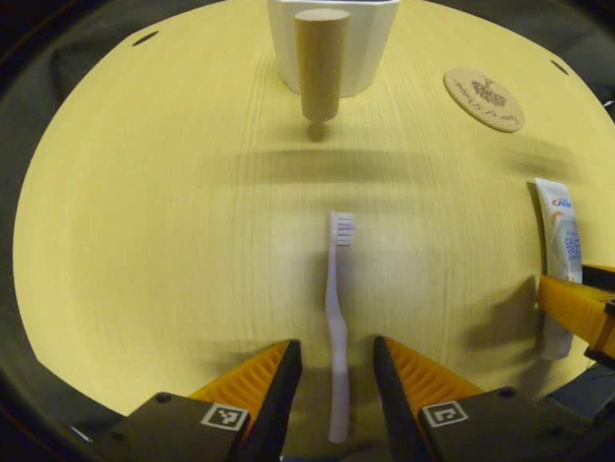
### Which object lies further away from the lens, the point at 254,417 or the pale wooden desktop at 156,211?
pale wooden desktop at 156,211

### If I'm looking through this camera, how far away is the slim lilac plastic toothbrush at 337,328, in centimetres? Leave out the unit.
12.5

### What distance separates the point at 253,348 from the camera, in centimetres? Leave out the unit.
12.9

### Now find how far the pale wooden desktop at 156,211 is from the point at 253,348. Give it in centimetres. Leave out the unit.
11.8

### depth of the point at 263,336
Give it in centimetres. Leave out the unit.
13.0

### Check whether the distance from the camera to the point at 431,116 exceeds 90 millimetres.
Yes

